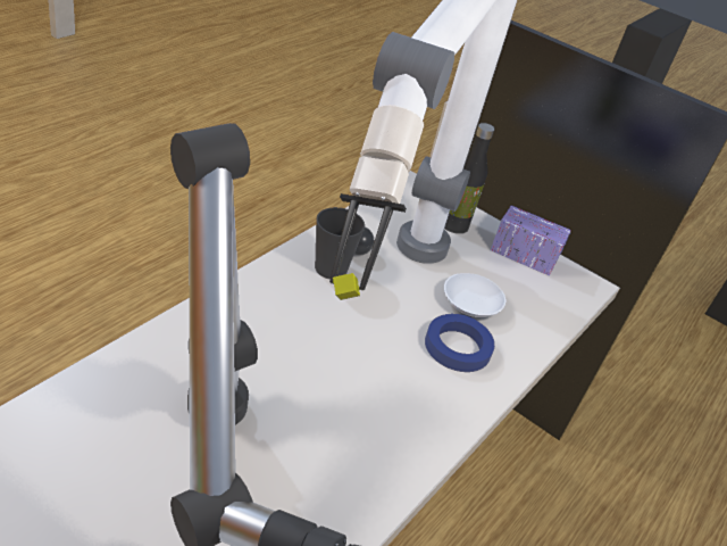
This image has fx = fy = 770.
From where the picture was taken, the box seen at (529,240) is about 151cm away.
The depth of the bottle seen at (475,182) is 151cm.
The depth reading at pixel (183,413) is 111cm.
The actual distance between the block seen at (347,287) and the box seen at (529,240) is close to 67cm.
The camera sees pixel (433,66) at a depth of 98cm.
